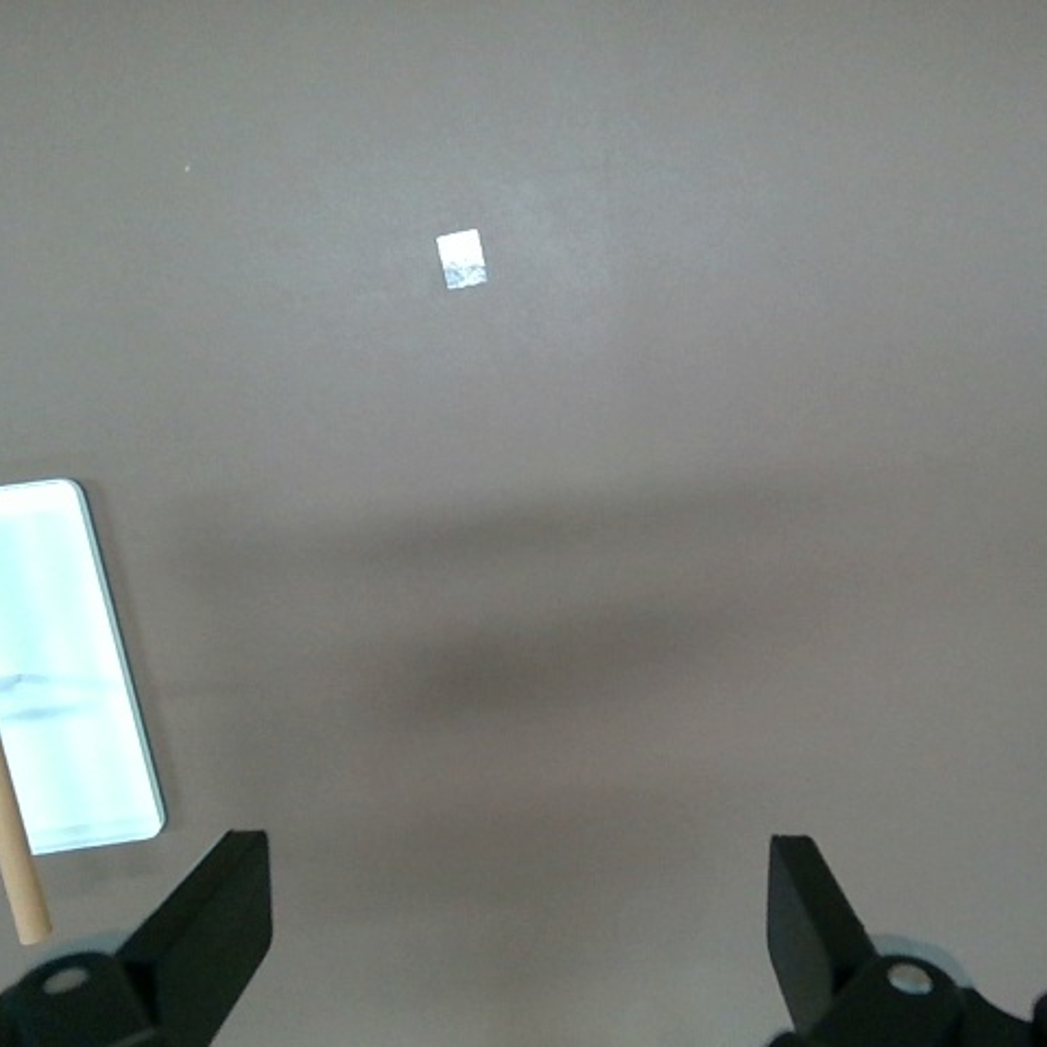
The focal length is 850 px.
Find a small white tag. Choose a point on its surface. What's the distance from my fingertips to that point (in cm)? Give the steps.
Where the fingertips would meet: pixel (523, 852), depth ≈ 16.4 cm
Small white tag: pixel (463, 260), depth ≈ 50.0 cm
Ahead = object depth − fingertip depth = 50.0 − 16.4 = 33.6 cm
Right of the fingertips ≈ -5.6 cm
Down from the fingertips ≈ -22.3 cm
Total distance = √(ahead² + right² + down²) = √(33.6² + (-5.6)² + (-22.3)²) = 40.7 cm
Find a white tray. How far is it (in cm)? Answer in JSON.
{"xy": [70, 679], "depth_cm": 53.1}
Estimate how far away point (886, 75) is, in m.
0.49
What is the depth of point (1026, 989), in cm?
62.5
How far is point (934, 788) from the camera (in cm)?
58.7
